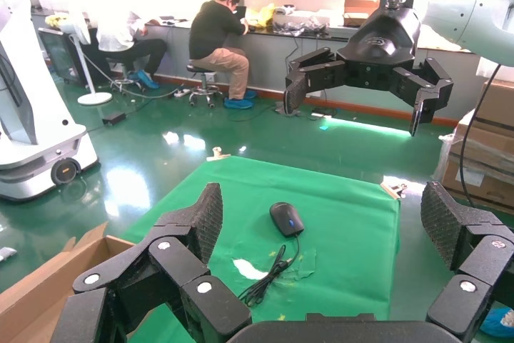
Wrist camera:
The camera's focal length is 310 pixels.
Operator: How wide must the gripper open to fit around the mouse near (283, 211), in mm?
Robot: About 59 mm, judging by the image.
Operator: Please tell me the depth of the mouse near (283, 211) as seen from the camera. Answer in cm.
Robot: The depth is 74.8 cm.
